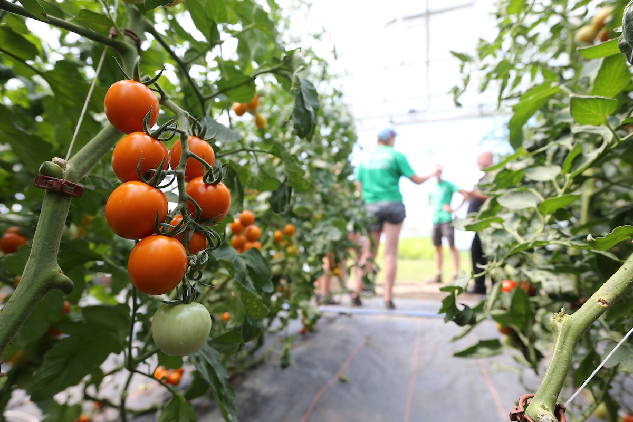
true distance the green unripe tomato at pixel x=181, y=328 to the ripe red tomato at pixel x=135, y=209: 6.6 cm.
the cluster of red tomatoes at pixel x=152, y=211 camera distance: 20.0 cm.
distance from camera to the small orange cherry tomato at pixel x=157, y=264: 19.2 cm.
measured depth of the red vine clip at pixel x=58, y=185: 20.2 cm.
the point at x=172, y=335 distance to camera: 20.0 cm.
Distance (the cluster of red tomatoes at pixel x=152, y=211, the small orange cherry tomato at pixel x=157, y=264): 2.9 cm.
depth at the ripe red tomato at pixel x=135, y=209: 19.5 cm.
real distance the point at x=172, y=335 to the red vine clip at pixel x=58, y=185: 10.0 cm.
